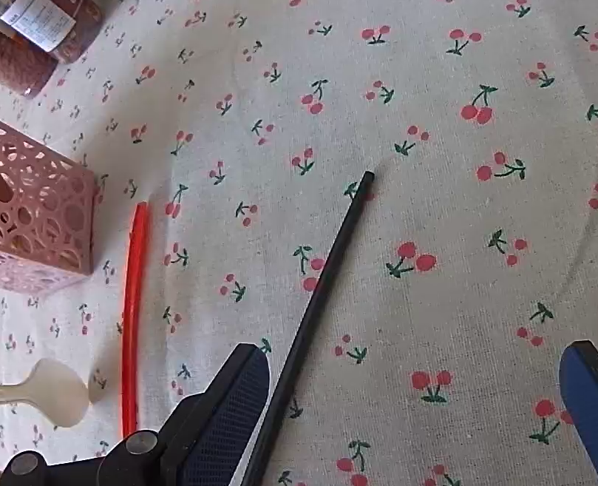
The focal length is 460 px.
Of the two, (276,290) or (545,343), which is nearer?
(545,343)

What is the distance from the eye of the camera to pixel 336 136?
18.8cm

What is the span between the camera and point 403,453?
14.2 centimetres

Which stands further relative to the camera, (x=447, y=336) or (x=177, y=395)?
(x=177, y=395)

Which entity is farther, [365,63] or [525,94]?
[365,63]

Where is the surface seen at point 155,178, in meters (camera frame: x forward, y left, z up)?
(0.239, 0.079, 0.033)

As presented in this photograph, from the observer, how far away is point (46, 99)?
0.342 metres

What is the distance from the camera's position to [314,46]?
20.9 centimetres

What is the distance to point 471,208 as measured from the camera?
0.152 meters

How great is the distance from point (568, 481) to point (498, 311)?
2.48 inches

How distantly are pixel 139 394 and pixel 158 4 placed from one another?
0.258 metres

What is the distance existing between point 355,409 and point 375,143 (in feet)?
0.337

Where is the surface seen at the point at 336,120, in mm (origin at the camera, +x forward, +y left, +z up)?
(190, -15, 52)

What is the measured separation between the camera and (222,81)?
0.233 meters

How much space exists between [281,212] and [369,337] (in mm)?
65

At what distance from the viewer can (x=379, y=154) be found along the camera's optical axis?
176 millimetres

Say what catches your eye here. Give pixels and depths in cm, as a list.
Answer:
- thin black chopstick (306,336): 16.9 cm

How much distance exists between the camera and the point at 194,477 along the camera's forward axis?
0.260ft
